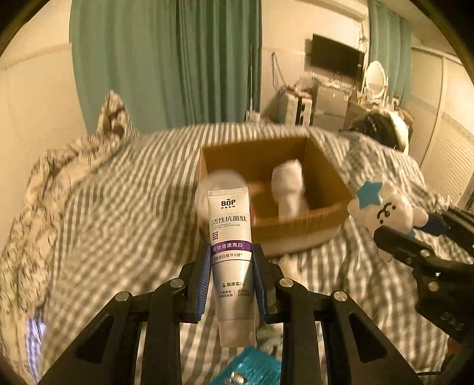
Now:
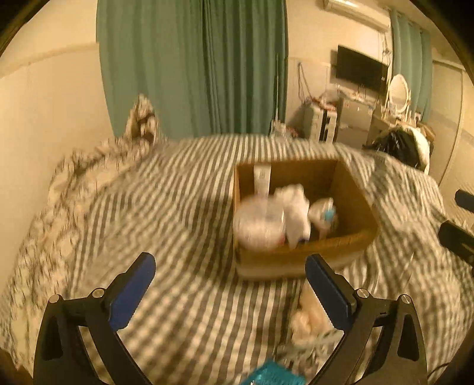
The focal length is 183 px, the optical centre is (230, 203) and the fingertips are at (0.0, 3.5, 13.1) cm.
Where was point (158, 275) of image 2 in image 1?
[128, 264]
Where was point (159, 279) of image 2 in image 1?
[129, 267]
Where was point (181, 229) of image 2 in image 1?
[152, 217]
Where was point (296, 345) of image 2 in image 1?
[277, 329]
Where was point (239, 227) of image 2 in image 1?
[201, 204]
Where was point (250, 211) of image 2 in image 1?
[212, 188]
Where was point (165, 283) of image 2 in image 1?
[135, 271]
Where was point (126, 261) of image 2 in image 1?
[99, 252]
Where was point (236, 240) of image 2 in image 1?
[199, 218]
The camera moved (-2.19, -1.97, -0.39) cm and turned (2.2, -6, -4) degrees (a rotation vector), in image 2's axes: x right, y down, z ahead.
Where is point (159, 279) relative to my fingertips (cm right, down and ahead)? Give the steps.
Same point in image 1: (129, 267)
Lens distortion: large, but it has little effect on this depth
With the camera's turn undone = (129, 267) rotated by (-2.2, 6, 4) degrees = (147, 265)
Disparity in y = 265 − 279 = -14 px
Pixels from centre = 265 − 203 = 62 px
Depth = (focal length × move down − pixels from centre × move ahead) ÷ disparity = (183 × (-1.97) − 62 × (-0.39)) ÷ (-14) = (-360.51 − (-24.18)) ÷ (-14) = -336.33 ÷ (-14) = 24.0 cm
Right of the camera ≈ -10.6 cm
Down from the camera ≈ 11.3 cm
Offset = (right, down, depth) − fingertips = (-10.6, 11.3, 24.0) − (0.0, 3.5, 13.1) = (-10.6, 7.8, 10.9) cm
Between the fingers? no
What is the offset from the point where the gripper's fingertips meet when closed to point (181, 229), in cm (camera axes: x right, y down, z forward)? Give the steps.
Same point in image 1: (152, 217)
Lens distortion: small
With the camera's turn undone = (152, 217) rotated by (-2.2, 6, 4) degrees = (173, 219)
Disparity in y = 219 − 229 = -10 px
Pixels from centre = 219 − 203 = 16 px
Depth = (focal length × move down − pixels from centre × move ahead) ÷ disparity = (183 × (-1.97) − 16 × (-0.39)) ÷ (-10) = (-360.51 − (-6.24)) ÷ (-10) = -354.27 ÷ (-10) = 35.4 cm
Right of the camera ≈ -9.8 cm
Down from the camera ≈ 5.2 cm
Offset = (right, down, depth) − fingertips = (-9.8, 5.2, 35.4) − (0.0, 3.5, 13.1) = (-9.8, 1.7, 22.3) cm
Between the fingers? no
